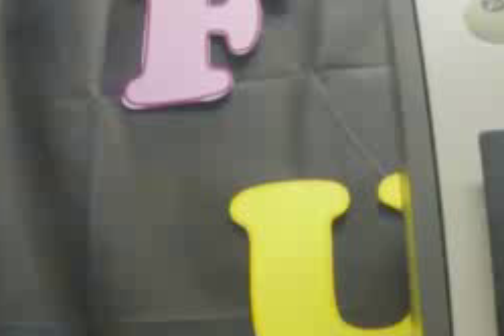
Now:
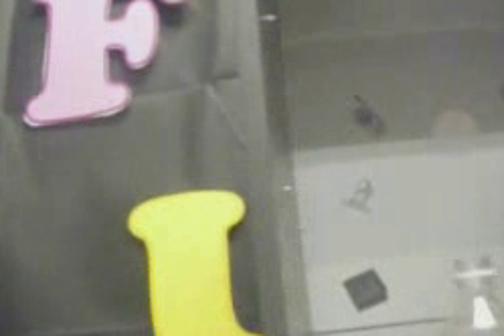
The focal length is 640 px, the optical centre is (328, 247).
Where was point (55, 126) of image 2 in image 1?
[154, 109]
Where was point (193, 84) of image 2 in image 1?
[297, 72]
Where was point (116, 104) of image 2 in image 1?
[218, 89]
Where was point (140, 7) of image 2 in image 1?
out of view
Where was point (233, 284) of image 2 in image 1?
[336, 275]
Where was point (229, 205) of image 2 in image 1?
[334, 195]
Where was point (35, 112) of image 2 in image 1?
[133, 95]
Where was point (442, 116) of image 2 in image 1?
out of view
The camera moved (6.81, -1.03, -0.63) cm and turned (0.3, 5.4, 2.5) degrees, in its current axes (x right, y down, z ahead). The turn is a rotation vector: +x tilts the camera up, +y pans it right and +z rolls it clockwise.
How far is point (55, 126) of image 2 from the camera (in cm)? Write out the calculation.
Same point in image 1: (154, 109)
Lens distortion: too large to triangulate
Depth ~ 100.5 cm
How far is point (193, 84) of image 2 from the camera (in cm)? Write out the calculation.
Same point in image 1: (297, 72)
Lens distortion: too large to triangulate
Depth ~ 103.3 cm
